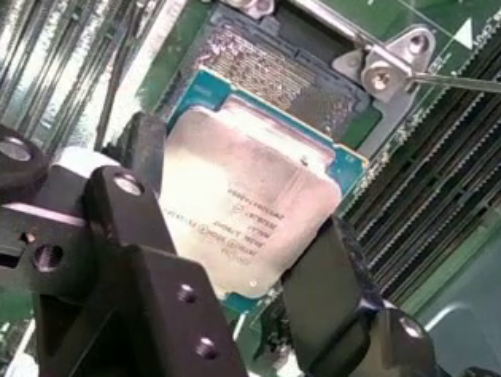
1. How do the socket at 273,66 and the cpu at 253,190 compare, which is closer to the camera?
Options: the socket | the cpu
the cpu
2. How do the spot at 182,64 and the spot at 376,237 compare, which is closer to the camera?
Options: the spot at 376,237 | the spot at 182,64
the spot at 182,64
3. How do the spot at 23,284 and the spot at 72,69 compare, which is closer to the camera?
Options: the spot at 72,69 | the spot at 23,284
the spot at 23,284
